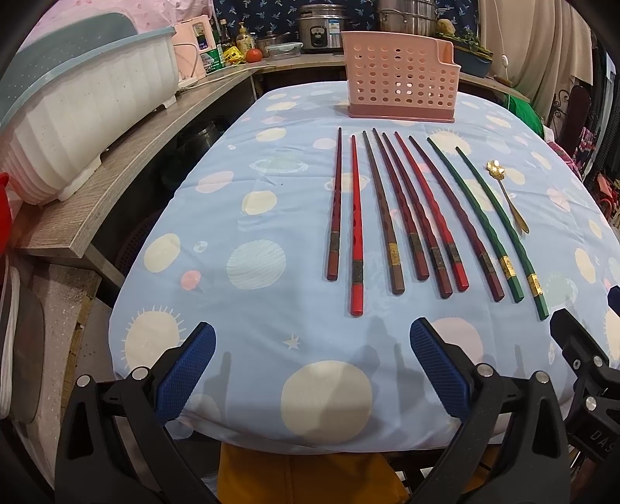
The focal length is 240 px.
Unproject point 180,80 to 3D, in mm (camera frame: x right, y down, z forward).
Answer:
(-382, -503, 488)

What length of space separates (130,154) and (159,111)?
0.751 ft

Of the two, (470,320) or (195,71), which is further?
(195,71)

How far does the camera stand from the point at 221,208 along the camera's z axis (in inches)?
9.06

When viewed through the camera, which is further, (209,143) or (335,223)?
(209,143)

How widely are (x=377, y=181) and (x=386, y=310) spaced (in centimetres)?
13.2

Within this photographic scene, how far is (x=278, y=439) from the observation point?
0.106 metres

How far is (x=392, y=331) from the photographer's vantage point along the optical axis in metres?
0.138

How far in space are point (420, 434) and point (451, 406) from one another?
2.32 inches

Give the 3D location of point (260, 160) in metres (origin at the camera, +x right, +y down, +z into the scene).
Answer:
(-0.062, -0.113, 0.277)

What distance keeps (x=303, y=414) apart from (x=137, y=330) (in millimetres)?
150

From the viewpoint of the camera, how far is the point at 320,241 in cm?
18.8

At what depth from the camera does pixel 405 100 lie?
295 mm

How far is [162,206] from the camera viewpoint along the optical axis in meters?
0.600

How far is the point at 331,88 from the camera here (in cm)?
45.9

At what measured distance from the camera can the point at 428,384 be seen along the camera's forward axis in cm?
11.4

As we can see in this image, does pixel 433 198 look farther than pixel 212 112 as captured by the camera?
No

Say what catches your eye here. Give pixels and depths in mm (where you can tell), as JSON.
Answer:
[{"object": "wooden shelf", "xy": [128, 155], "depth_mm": 224}, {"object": "white dish rack", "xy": [77, 116]}, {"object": "blue patterned tablecloth", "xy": [252, 186], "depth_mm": 244}, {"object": "pink perforated utensil holder", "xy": [403, 83], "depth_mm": 273}, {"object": "small gold flower-headed spoon", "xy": [507, 198], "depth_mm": 195}]
